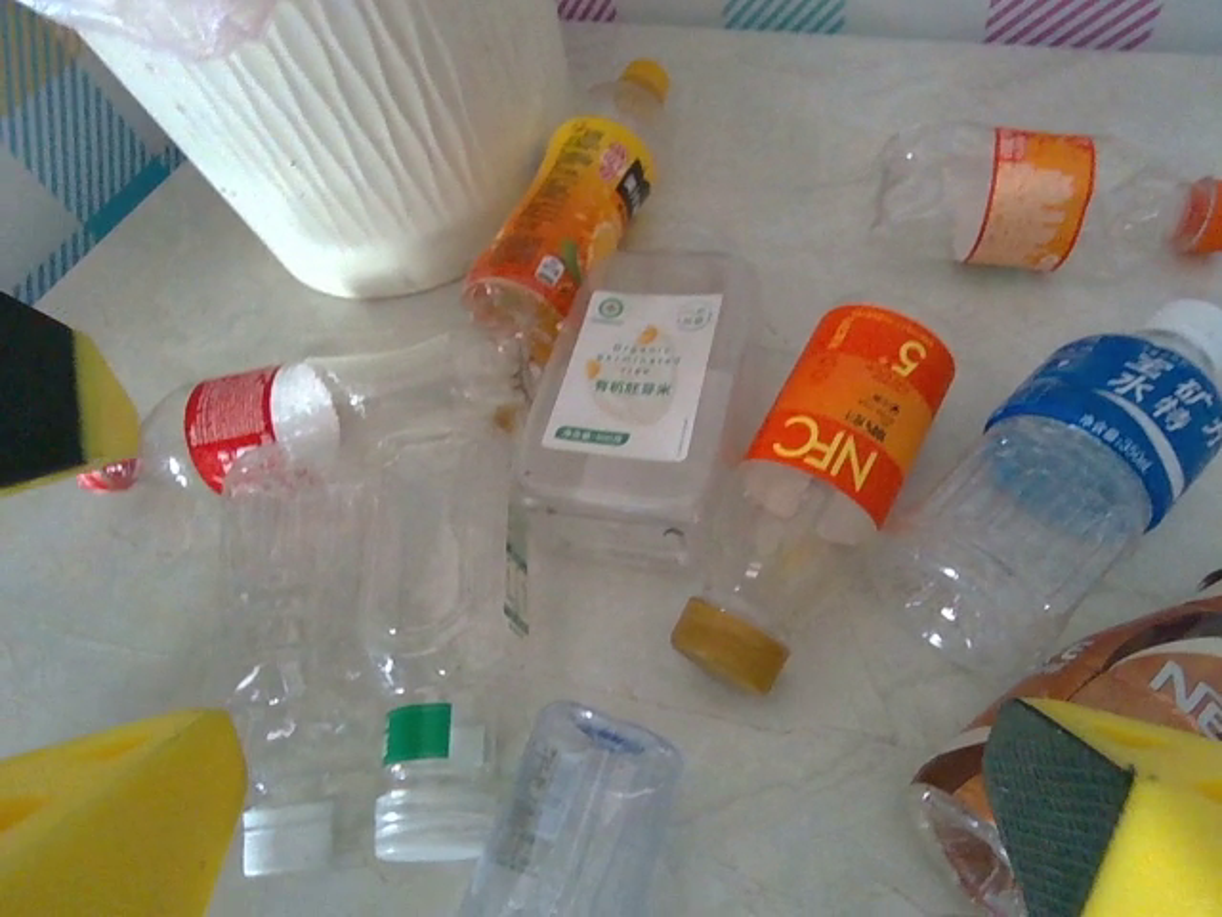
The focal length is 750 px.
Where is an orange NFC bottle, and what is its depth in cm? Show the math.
Pixel: (833, 449)
Endpoints: (708, 673), (909, 319)
Span in the image = sqrt((909 - 708)^2 + (673 - 319)^2) = 407 px
Physical span: about 15.1 cm
Distance = focal length * physical span / span in the image = 750 * 15.1 / 407 = 27.8 cm
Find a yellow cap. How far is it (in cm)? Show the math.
Pixel: (718, 640)
Endpoints: (678, 620), (778, 675)
Span in the image = sqrt((778 - 678)^2 + (675 - 620)^2) = 114 px
Physical span: about 3.9 cm
Distance = focal length * physical span / span in the image = 750 * 3.9 / 114 = 25.7 cm
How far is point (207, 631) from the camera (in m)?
0.355
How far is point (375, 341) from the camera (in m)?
0.438
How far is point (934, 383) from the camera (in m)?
0.282
